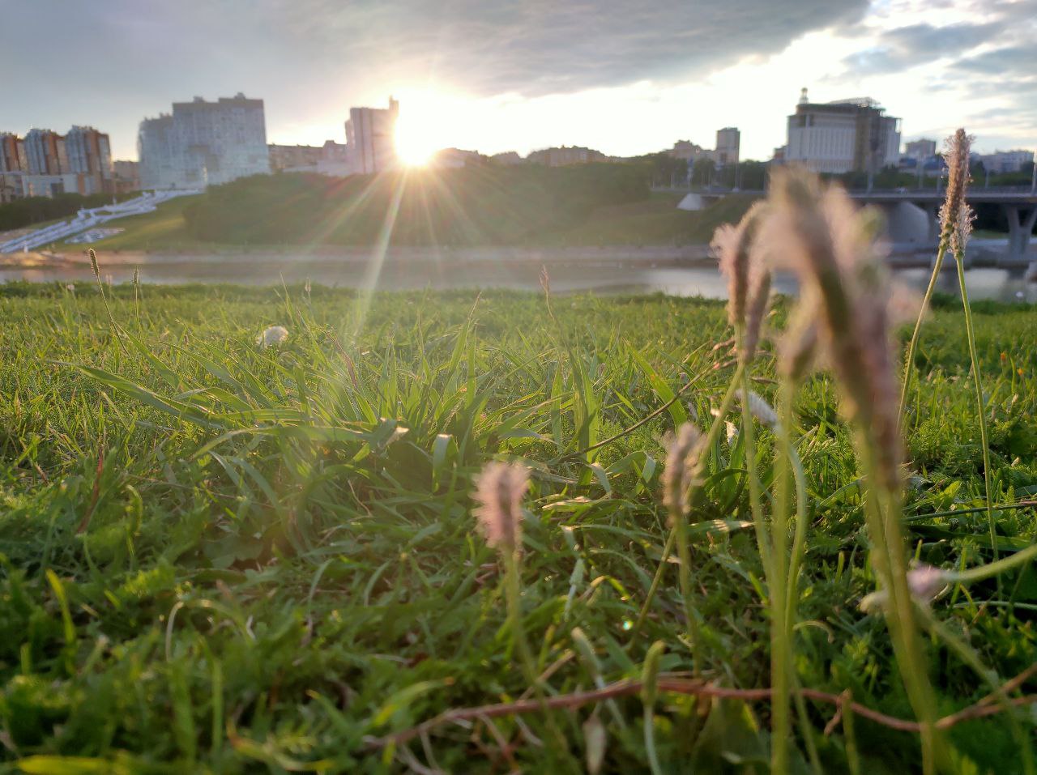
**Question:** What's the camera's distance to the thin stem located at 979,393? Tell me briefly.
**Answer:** 450 mm, roughly.

